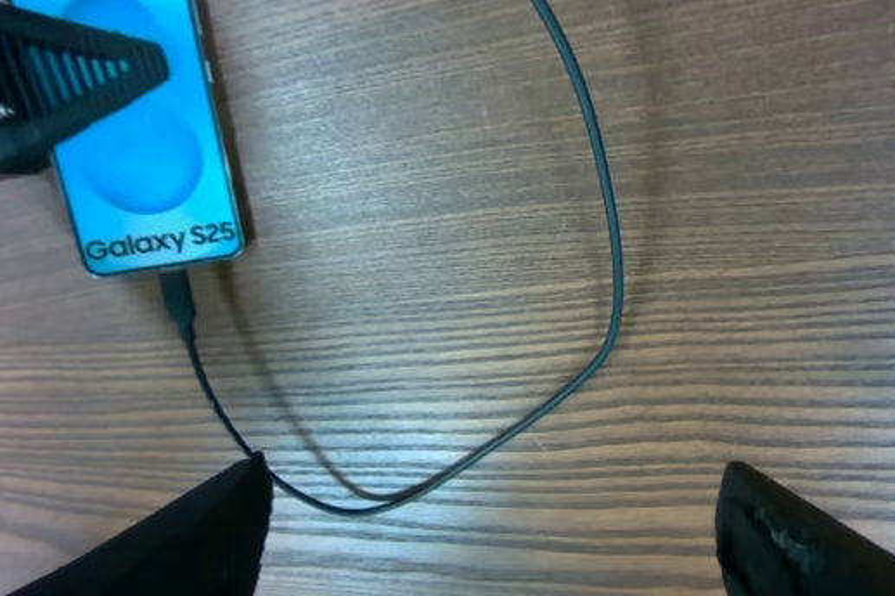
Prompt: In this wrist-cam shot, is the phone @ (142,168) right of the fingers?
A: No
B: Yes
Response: A

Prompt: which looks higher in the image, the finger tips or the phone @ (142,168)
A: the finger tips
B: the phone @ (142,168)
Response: B

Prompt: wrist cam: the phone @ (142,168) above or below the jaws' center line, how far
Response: 0.5 inches up

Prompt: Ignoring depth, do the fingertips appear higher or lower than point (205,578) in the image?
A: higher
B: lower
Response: A

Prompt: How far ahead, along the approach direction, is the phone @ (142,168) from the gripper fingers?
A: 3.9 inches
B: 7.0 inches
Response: B

